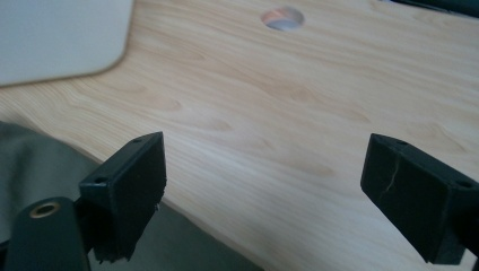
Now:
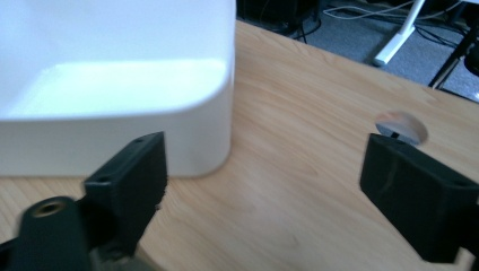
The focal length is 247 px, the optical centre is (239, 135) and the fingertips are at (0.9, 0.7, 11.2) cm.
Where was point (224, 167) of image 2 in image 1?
[121, 64]
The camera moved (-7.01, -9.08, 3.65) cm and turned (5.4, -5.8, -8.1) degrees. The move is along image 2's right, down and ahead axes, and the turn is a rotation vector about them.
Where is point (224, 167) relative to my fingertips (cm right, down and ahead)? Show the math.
Same point in image 1: (121, 64)
Lens distortion: small
With the camera's turn undone = (121, 64) rotated by (-5.4, 5.8, 8.1) degrees = (161, 78)
Parallax in y = 78 − 167 = -89 px
Pixels from centre = 78 − 135 = -57 px
Depth = (focal length × move down − pixels from centre × move ahead) / parallax = (247 × (-9.08) − (-57) × 3.65) / (-89) = (-2242.76 − (-208.05)) / (-89) = -2034.71 / (-89) = 22.9 cm
Right of the camera = (x − centre x) × depth / focal length = (224 − 239) × 22.9 / 247 = -1.4 cm
Down from the camera = (y − centre y) × depth / focal length = (167 − 135) × 22.9 / 247 = 3.0 cm
From the fingertips = (right, down, depth) − fingertips = (-1.4, 3.0, 22.9) − (0.9, 0.7, 11.2) = (-2.3, 2.3, 11.7) cm
Would the fingertips close on that exact spot? no
